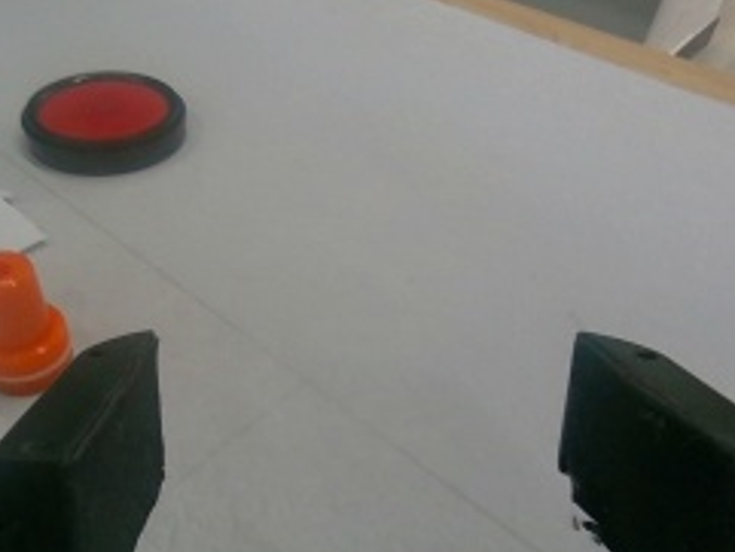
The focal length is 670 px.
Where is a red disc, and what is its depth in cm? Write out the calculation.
Pixel: (102, 108)
Opposite edges: (41, 109), (166, 109)
Size in pixels = 166 - 41 = 125 px
Real size ≈ 5.3 cm
Distance from the camera = focal length · real size / size in pixels = 670 · 5.3 / 125 = 28.4 cm
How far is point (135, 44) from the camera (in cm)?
36.2
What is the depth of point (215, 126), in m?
0.30
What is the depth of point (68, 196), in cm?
26.1
